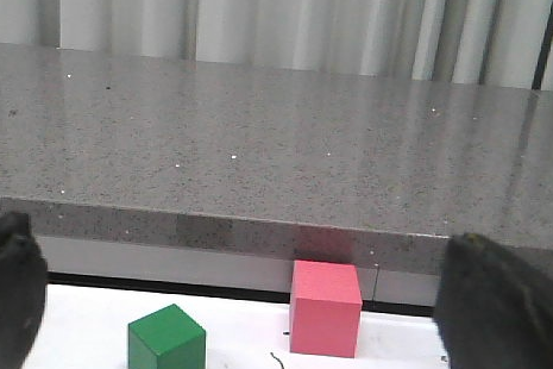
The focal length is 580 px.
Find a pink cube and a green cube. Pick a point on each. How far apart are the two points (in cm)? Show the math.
Pink cube: pixel (327, 302), depth ≈ 51.7 cm
Green cube: pixel (165, 341), depth ≈ 47.0 cm
Difference in the image plane ≈ 13.7 cm
Depth difference = 51.7 - 47.0 = 4.7 cm
Total distance = √(difference in the image plane² + depth difference²) = √(13.7² + 4.7²) = 14.5 cm
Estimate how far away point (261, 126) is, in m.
0.828
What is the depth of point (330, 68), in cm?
119.9
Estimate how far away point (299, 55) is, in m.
1.158
